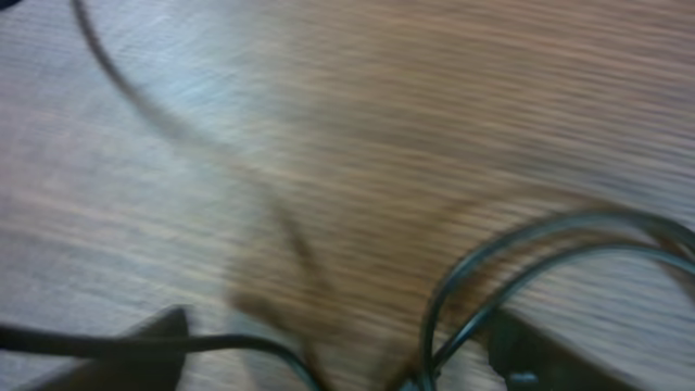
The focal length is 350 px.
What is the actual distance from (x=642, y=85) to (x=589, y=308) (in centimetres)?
5.9

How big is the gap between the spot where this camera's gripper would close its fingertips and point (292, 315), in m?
0.019

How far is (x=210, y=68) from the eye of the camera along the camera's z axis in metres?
0.100

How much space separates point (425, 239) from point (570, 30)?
6.5 cm

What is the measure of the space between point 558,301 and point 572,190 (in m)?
0.031

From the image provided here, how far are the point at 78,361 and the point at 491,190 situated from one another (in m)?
0.145

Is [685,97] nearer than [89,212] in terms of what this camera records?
Yes

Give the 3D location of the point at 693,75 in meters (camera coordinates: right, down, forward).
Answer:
(0.085, -0.029, 0.085)

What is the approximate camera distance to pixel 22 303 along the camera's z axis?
0.119 meters

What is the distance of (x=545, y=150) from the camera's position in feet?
0.300

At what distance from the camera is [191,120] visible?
4.06 inches

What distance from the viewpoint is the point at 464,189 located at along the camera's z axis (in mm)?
95

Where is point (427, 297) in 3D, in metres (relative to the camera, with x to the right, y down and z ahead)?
(0.024, 0.029, 0.100)

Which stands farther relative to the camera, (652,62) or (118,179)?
(118,179)

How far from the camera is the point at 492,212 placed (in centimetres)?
9.5

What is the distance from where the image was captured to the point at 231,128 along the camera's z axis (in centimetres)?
10.2

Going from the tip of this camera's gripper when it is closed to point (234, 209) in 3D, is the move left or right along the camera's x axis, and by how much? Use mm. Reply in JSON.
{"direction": "left", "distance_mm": 33}

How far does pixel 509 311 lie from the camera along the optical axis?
0.098 meters

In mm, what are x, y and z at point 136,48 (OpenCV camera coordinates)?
(-61, -43, 103)

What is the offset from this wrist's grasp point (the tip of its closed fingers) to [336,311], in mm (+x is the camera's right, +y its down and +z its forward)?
(-2, 0, 10)

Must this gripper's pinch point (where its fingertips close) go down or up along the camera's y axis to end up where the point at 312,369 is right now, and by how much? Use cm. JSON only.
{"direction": "down", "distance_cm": 1.9}

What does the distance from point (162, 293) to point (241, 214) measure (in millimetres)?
38

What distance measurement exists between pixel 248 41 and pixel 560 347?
0.346ft

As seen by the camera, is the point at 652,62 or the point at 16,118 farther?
the point at 16,118

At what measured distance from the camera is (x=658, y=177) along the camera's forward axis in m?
0.089
